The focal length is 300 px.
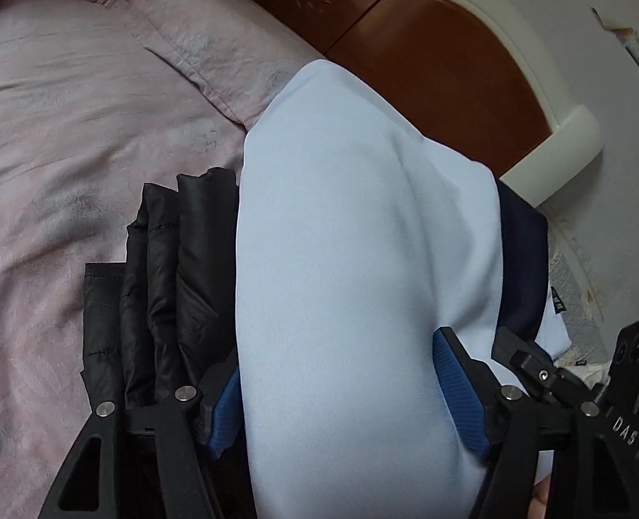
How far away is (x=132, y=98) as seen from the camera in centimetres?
25.9

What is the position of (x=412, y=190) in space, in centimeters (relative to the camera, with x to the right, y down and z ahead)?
(4.3, -3.2, 13.0)

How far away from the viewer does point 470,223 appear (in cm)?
13.8

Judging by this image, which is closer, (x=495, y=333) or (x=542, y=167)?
(x=495, y=333)

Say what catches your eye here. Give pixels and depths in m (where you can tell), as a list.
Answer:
- folded black jacket (170,273)
- pink bed (54,128)
- wooden headboard (422,40): 0.509 m

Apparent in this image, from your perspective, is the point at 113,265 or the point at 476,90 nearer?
the point at 113,265

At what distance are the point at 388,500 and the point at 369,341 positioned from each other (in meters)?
0.05

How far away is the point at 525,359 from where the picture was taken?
0.12m

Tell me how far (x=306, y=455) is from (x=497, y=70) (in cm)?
71.3

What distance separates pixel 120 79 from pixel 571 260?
959 millimetres

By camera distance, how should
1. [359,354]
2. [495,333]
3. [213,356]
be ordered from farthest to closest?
[495,333] → [213,356] → [359,354]

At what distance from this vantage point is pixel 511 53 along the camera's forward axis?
16.78 inches

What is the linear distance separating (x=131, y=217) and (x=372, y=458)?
0.23 m

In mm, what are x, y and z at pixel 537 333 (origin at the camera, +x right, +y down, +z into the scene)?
(136, 48, 146)

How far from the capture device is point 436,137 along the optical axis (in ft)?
1.93

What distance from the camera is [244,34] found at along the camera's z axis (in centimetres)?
33.8

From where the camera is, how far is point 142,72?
11.50 inches

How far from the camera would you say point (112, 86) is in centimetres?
24.7
